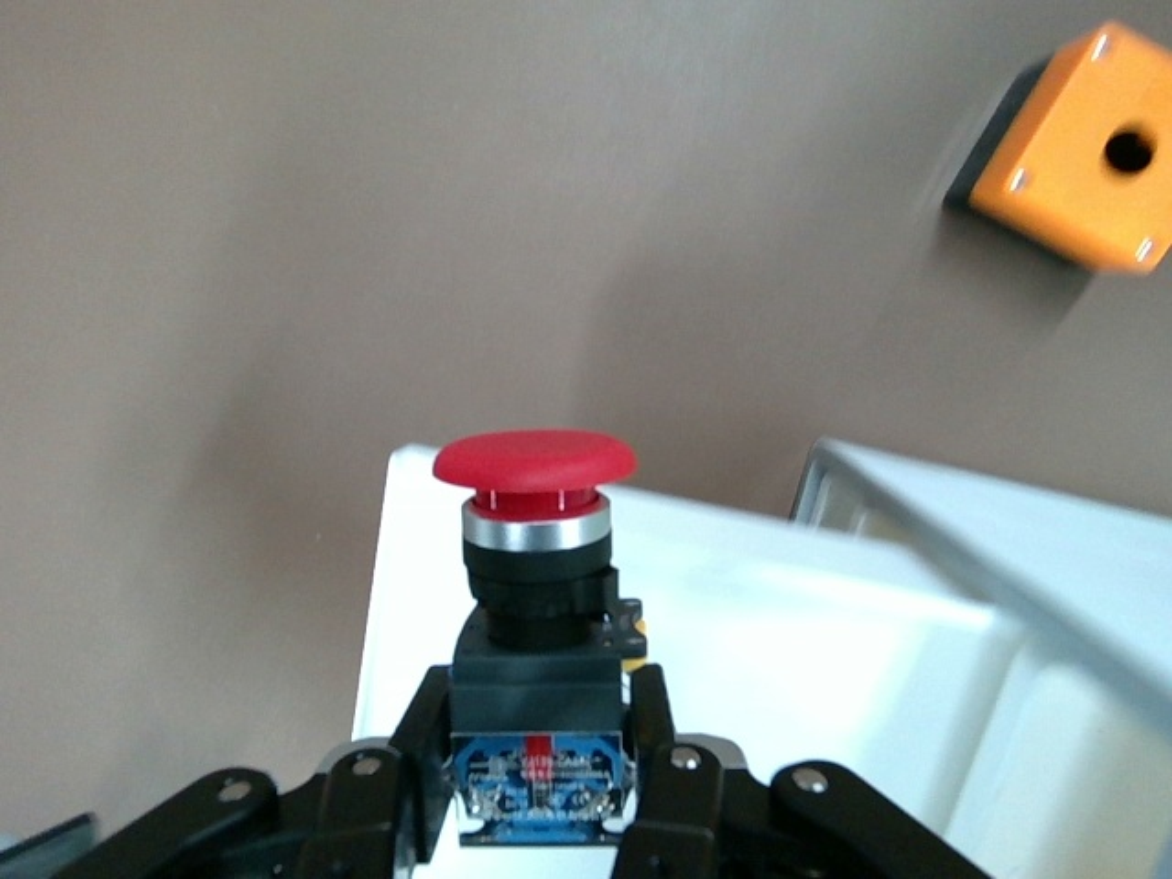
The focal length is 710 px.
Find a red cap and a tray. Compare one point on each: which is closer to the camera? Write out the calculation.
Red cap: at (531, 458), depth ~ 13.8 cm
Tray: at (823, 632), depth ~ 24.9 cm
Depths: 13.8 < 24.9
Closer: red cap
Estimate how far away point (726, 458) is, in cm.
40.0
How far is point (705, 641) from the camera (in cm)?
25.7
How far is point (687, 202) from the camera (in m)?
0.37
